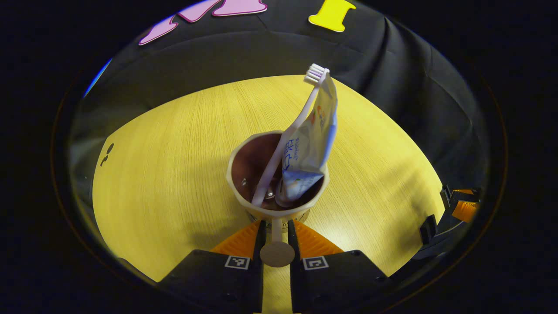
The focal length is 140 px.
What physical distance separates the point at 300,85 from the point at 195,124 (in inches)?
13.48

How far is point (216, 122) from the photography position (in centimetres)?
27.3

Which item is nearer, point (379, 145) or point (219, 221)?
point (219, 221)

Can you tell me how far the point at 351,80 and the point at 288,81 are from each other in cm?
36.3

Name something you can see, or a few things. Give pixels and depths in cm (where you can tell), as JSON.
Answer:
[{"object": "yellow wood-grain worktop", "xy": [165, 183], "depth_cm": 18.4}, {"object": "white toothpaste tube", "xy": [311, 139]}, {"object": "white toothbrush", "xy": [291, 131]}]

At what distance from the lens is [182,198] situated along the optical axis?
0.17 m

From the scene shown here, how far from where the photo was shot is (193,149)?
0.23 m

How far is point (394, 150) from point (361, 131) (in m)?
0.10

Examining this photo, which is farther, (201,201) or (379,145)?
(379,145)

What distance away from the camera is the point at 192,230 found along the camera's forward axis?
147mm

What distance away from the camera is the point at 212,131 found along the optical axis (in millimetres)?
257

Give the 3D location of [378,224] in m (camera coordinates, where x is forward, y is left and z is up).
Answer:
(0.156, -0.159, -0.115)

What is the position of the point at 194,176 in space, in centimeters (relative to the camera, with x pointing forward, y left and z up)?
(20.0, 13.9, -3.0)

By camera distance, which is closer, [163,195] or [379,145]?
[163,195]

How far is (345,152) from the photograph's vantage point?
0.778ft

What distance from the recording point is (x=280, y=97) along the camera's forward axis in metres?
0.34

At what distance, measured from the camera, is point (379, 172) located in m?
0.21

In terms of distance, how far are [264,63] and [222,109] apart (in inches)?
9.45
